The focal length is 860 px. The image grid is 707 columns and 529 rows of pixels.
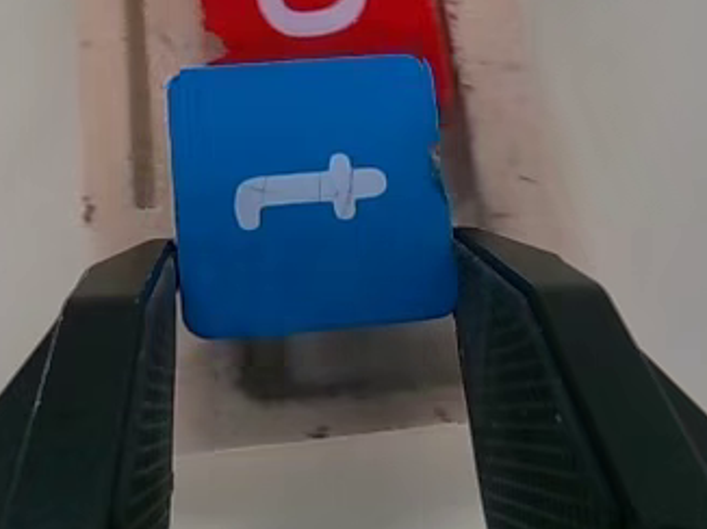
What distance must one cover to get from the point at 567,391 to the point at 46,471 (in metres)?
0.040

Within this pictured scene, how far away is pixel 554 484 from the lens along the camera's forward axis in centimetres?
7.1

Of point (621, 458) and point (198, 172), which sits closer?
point (621, 458)

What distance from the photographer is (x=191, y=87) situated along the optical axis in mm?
100

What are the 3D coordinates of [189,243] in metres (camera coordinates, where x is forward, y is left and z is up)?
(0.094, 0.018, 0.002)

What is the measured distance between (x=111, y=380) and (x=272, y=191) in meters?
0.034

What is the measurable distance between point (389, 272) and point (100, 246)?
0.136ft

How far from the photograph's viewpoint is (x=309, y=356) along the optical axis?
0.110 metres

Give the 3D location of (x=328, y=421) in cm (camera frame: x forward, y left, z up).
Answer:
(10.9, 0.3, -1.9)

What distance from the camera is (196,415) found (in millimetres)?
109

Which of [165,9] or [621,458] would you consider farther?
[165,9]

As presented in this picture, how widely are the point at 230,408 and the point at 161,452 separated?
2.8 centimetres

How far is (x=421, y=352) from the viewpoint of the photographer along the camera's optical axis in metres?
0.110

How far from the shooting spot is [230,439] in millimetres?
108

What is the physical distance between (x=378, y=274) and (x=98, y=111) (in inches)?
1.92

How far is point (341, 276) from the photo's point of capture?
0.307 feet

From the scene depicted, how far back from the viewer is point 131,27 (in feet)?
0.384

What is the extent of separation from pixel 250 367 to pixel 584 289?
0.048m

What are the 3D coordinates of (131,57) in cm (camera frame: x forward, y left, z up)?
(11.6, 3.1, 2.9)

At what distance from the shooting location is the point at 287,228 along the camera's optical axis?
94 millimetres
